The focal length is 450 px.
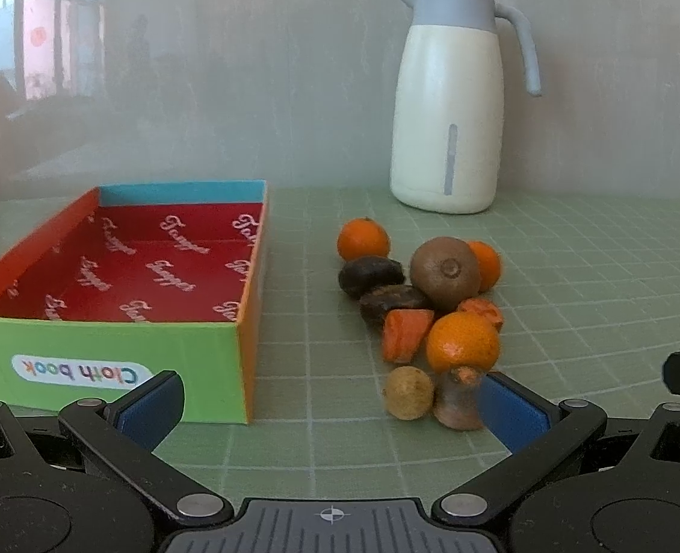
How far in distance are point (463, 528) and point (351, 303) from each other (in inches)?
10.15

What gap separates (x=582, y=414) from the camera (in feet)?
0.28

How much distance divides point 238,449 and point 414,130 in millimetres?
389

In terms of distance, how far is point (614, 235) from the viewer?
45.6 cm

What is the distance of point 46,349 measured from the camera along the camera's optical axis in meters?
0.17

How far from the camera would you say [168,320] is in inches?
11.05

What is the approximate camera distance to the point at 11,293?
23.2 cm

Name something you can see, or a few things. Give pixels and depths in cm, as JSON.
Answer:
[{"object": "small tan fruit", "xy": [407, 391], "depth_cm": 20.1}, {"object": "brown kiwi", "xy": [445, 272], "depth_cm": 27.0}, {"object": "white thermos jug", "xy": [448, 104], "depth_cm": 44.3}, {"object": "empty box", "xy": [104, 363], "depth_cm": 17.9}]

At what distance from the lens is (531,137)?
58.2 cm

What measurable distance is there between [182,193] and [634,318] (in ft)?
1.30

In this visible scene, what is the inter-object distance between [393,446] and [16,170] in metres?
0.68

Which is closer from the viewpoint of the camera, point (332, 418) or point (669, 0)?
point (332, 418)

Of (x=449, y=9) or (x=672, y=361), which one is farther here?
(x=449, y=9)

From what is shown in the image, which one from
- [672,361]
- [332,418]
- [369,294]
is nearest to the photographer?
[672,361]

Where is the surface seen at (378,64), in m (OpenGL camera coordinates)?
(0.051, 0.272, -0.536)

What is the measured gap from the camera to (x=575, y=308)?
1.023 feet

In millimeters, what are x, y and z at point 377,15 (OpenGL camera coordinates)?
(49, 333, -508)

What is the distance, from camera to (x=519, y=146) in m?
0.59
